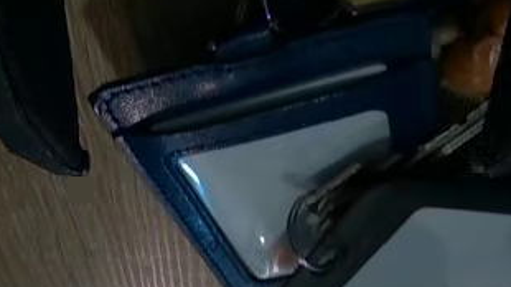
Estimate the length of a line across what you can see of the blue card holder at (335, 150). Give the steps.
True size ~ 6.2 cm
Edges: (160, 194), (434, 126)
Size in pixels = sqrt((434 - 160)**2 + (194 - 126)**2) = 282 px
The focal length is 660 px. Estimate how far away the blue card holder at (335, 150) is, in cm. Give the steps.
Distance = focal length * true size / size in pixels = 660 * 6.2 / 282 = 14.5 cm
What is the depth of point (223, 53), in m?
0.127
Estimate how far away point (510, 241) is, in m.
0.176
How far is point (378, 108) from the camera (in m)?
0.135
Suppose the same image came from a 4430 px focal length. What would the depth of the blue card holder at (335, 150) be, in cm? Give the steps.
Distance = focal length * true size / size in pixels = 4430 * 6.2 / 282 = 97.4 cm
